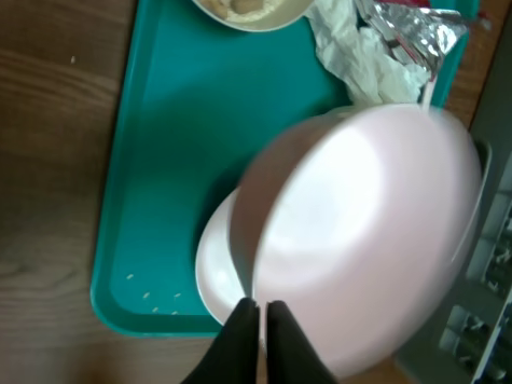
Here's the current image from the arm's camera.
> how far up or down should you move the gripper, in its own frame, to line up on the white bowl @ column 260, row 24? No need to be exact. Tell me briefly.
Go 0.07 m up.
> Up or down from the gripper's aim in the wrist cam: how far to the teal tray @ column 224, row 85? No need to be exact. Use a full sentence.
In the tool frame, the up-or-down offset from the tool line to the teal tray is 0.02 m up.
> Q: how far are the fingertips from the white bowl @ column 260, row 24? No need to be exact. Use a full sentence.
From the fingertips, the distance to the white bowl @ column 260, row 24 comes to 0.23 m.
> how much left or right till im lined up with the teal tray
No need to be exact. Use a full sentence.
Compared with the fingertips, the teal tray sits off to the side by 0.03 m left.
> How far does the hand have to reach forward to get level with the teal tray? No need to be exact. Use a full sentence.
The forward offset of the teal tray from the gripper's fingertips along the tool axis is 0.23 m.
